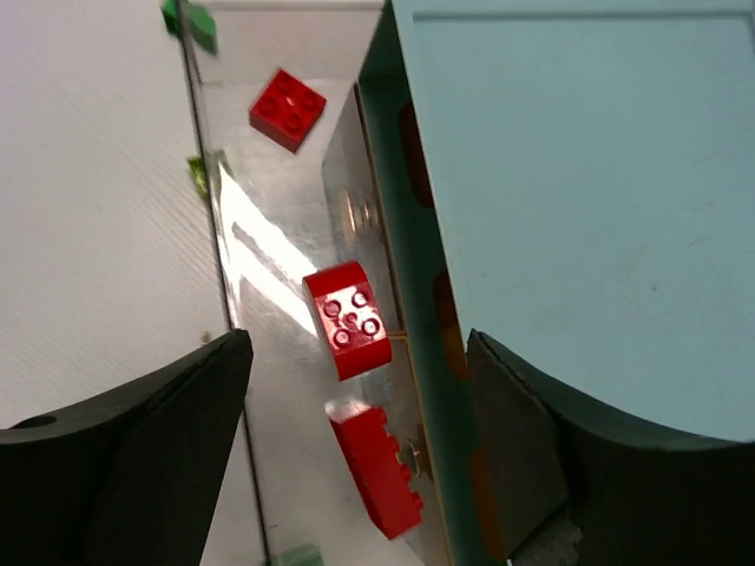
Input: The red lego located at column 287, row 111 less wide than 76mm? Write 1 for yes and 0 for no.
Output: 1
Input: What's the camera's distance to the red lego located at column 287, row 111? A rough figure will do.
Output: 252mm.
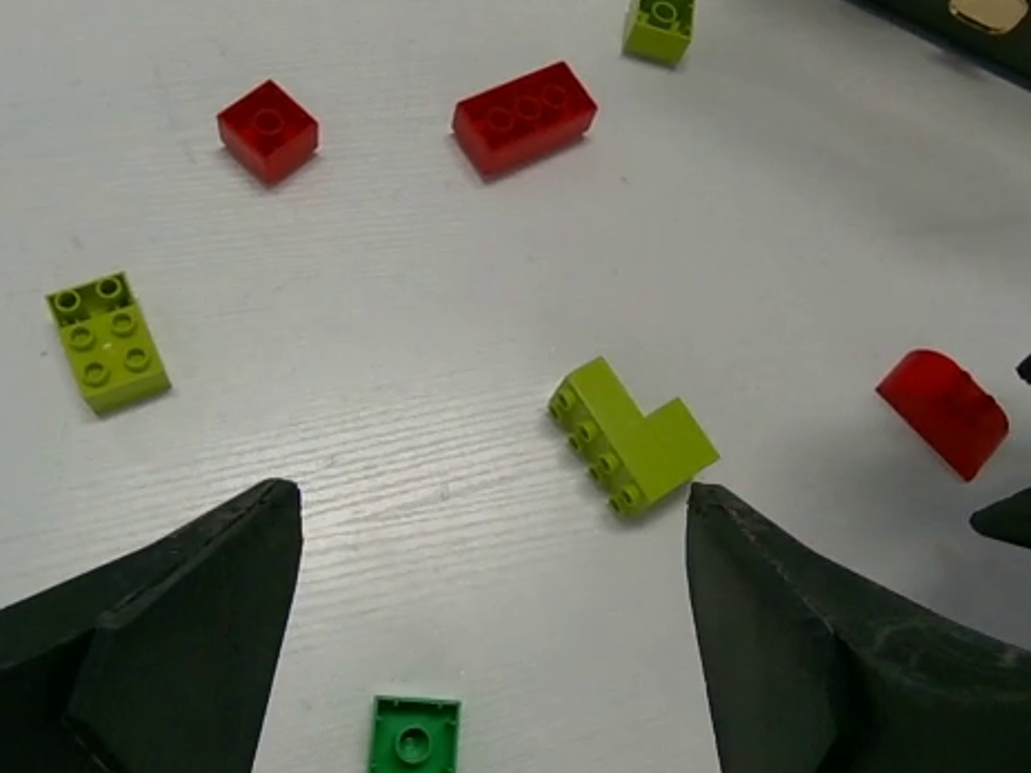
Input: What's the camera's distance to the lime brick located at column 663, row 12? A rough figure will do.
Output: 465mm.
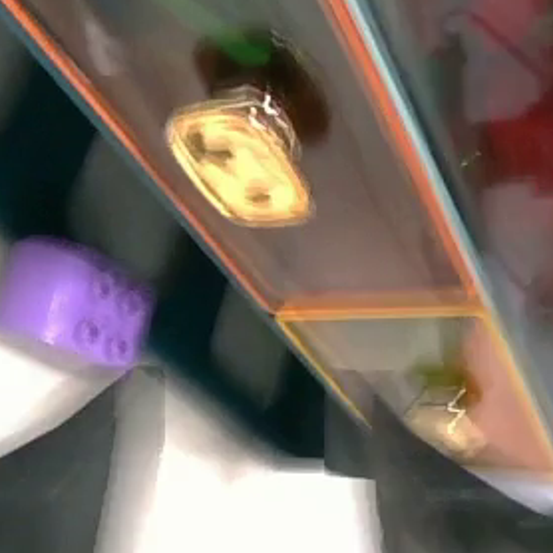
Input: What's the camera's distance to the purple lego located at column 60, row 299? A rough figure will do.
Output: 261mm.
